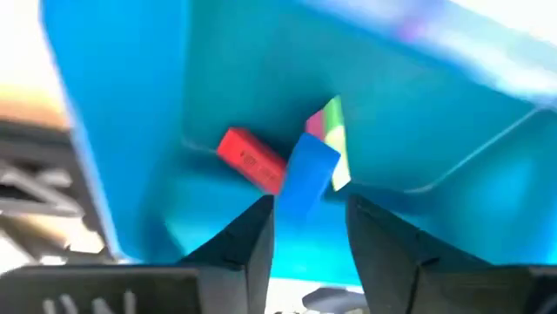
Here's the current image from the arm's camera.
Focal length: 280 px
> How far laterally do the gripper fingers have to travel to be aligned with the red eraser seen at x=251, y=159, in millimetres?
26 millimetres left.
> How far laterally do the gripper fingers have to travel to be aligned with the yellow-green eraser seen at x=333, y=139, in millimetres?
14 millimetres right.
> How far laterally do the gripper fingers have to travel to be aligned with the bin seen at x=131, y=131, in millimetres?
55 millimetres left.
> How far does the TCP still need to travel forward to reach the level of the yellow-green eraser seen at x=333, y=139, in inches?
About 1.1 inches.
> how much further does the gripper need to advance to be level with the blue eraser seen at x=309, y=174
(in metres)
About 0.019 metres.
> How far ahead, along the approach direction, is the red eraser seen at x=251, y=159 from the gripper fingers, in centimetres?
About 4.4 centimetres.
